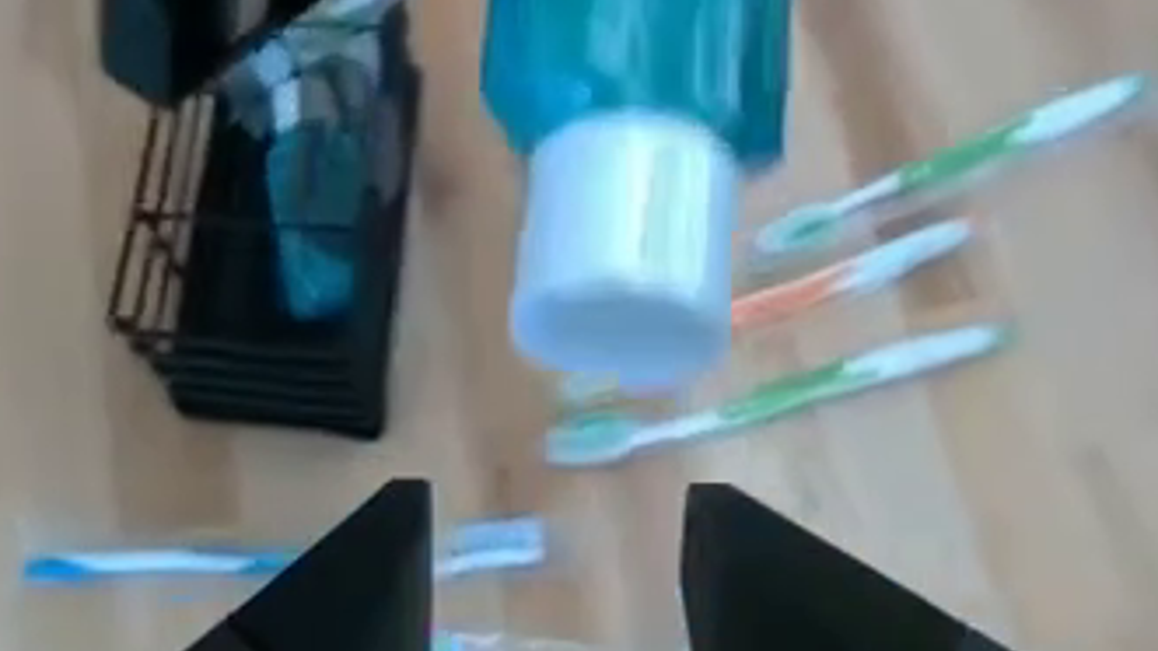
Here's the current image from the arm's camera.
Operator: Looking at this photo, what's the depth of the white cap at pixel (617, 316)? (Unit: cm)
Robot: It's roughly 10.9 centimeters from the lens.
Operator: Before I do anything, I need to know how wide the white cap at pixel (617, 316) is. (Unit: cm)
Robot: I'd say 2.0 centimeters.
